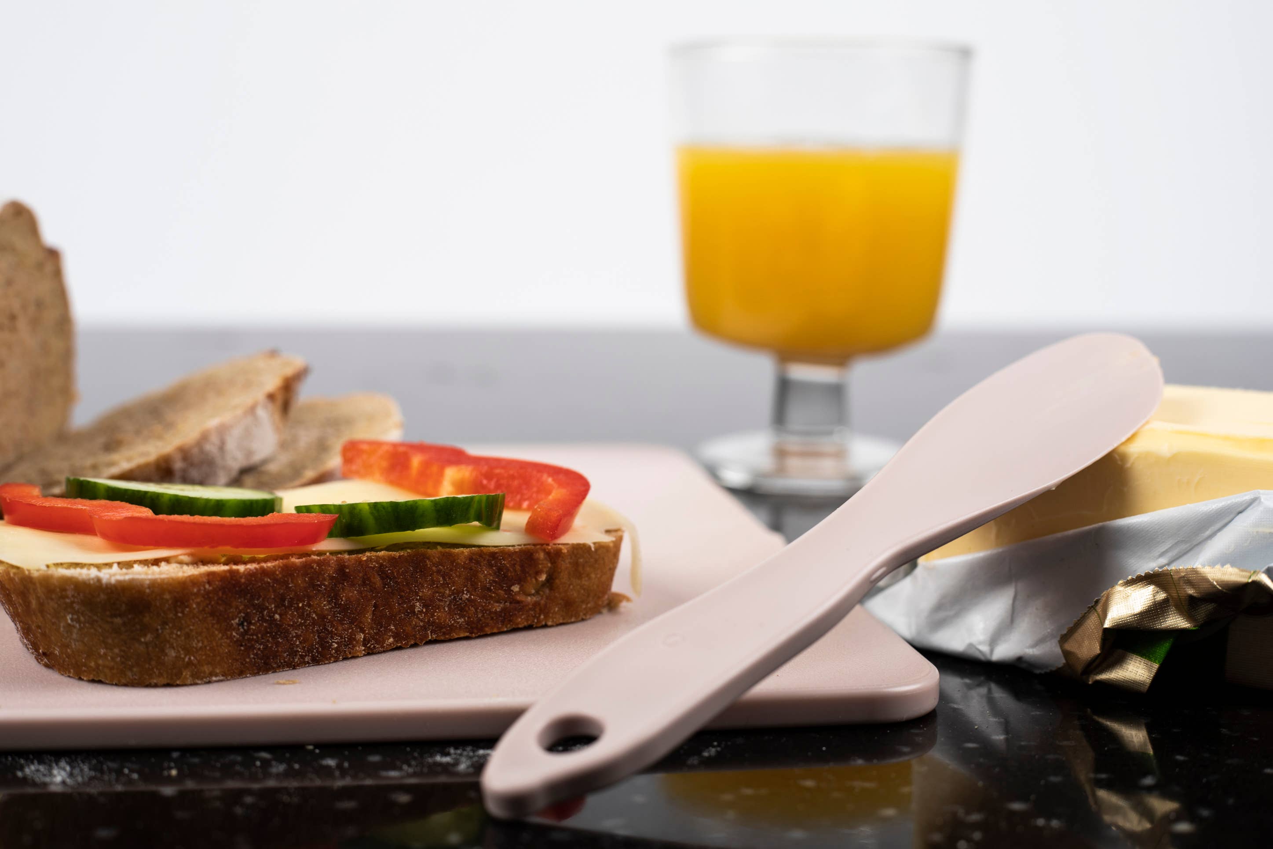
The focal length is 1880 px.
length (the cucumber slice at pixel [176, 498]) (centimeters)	4
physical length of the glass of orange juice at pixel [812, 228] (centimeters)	13
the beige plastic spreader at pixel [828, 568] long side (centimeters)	14
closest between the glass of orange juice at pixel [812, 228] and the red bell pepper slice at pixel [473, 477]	red bell pepper slice
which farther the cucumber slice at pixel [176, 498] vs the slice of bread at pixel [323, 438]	slice of bread
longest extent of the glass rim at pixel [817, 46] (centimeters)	9
